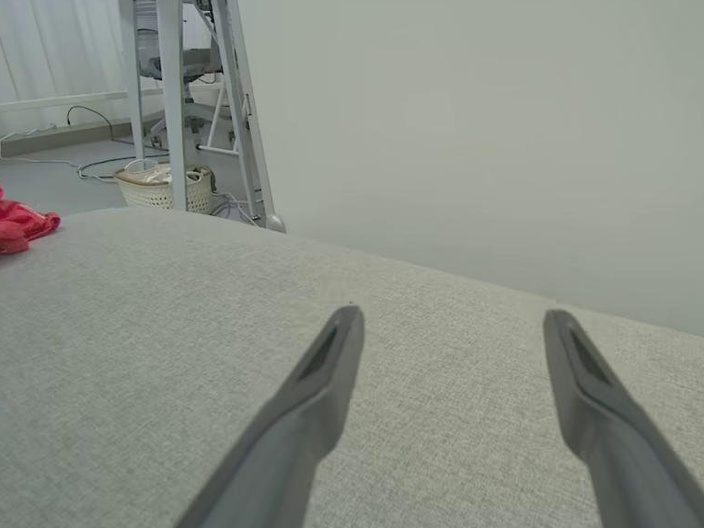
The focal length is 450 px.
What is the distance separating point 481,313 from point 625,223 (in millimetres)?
256

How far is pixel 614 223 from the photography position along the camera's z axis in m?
0.454

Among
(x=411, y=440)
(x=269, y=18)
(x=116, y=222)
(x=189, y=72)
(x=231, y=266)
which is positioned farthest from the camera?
(x=189, y=72)

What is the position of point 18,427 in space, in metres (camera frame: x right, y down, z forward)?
(-0.163, 0.081, 0.247)

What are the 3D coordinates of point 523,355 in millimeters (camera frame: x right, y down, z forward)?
(103, 56, 257)

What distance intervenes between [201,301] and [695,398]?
0.324 metres

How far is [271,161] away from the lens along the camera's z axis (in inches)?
32.89

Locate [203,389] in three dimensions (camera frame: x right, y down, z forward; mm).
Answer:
(-77, 67, 255)

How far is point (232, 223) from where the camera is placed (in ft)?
1.784

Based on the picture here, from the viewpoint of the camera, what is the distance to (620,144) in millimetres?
421

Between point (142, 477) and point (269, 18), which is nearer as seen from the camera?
point (142, 477)

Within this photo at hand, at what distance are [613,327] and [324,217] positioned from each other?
0.568 meters

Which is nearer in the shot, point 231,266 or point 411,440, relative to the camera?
point 411,440

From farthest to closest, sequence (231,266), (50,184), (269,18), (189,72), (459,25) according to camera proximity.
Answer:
(189,72) > (50,184) > (269,18) > (459,25) > (231,266)

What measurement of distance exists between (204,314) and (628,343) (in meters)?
0.286

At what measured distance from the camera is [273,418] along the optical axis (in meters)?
0.079

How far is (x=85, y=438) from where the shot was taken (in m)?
0.233

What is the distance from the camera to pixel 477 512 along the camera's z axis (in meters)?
0.168

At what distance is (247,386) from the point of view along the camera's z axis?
9.96 inches

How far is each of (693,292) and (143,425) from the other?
49.8 cm

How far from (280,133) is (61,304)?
0.501m

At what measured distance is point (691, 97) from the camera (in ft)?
1.193

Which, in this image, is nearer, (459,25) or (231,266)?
(231,266)
